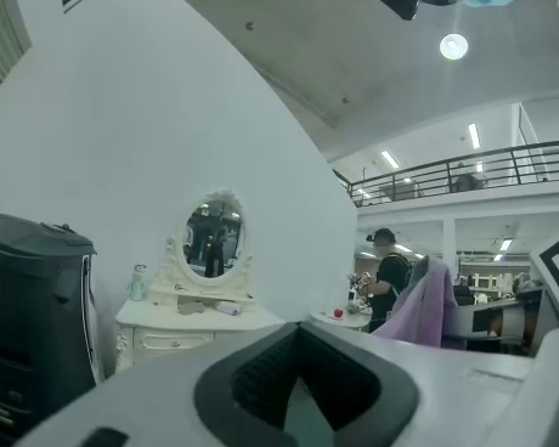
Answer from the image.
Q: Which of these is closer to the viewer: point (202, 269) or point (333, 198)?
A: Point (202, 269).
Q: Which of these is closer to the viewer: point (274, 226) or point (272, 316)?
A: Point (272, 316).
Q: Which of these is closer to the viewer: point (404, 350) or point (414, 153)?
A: Point (404, 350).
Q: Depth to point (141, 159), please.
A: Around 1.05 meters.
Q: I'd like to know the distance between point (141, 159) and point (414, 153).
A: Around 5.61 meters.
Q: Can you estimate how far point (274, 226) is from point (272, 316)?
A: Around 0.74 meters.
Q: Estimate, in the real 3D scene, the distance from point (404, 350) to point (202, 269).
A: Around 1.36 meters.
